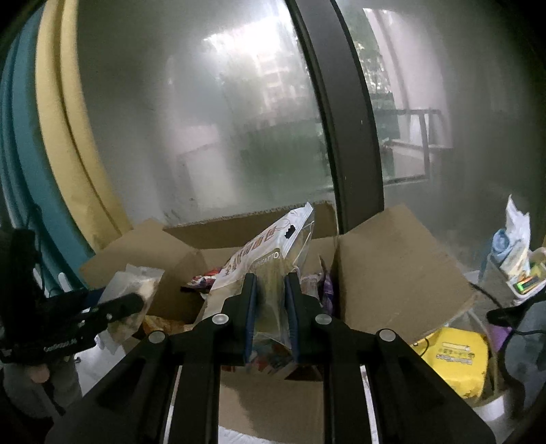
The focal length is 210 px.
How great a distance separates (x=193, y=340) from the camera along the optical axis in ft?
0.20

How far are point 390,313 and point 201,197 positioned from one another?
0.37 m

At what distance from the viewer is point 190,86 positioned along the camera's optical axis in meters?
0.31

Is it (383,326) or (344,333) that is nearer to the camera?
(344,333)

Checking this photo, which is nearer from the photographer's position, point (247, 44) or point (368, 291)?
point (368, 291)

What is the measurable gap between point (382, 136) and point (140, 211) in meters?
0.53

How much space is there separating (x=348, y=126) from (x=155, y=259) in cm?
36.7

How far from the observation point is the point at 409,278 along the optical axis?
0.506 ft

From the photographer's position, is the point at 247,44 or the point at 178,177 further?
the point at 178,177

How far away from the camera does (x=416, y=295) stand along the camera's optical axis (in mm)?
134

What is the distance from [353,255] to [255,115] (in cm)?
26.5

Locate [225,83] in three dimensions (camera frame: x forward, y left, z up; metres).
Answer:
(0.300, 0.077, 0.242)

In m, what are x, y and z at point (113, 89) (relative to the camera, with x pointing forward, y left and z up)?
(0.314, 0.371, 0.317)

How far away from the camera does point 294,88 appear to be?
29.1cm

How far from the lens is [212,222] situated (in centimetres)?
28.3

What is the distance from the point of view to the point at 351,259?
0.800 ft

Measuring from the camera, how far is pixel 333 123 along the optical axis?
0.25m
